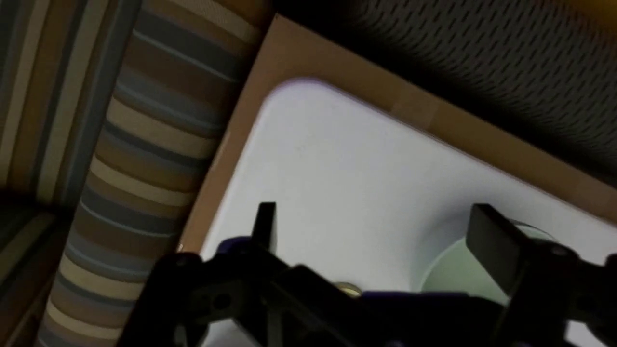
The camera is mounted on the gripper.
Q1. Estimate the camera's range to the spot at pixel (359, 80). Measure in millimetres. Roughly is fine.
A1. 345 mm.

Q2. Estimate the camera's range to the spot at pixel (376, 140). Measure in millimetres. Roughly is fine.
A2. 352 mm.

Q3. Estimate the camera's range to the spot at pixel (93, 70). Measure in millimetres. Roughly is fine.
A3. 529 mm.

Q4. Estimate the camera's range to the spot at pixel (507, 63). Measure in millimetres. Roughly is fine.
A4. 352 mm.

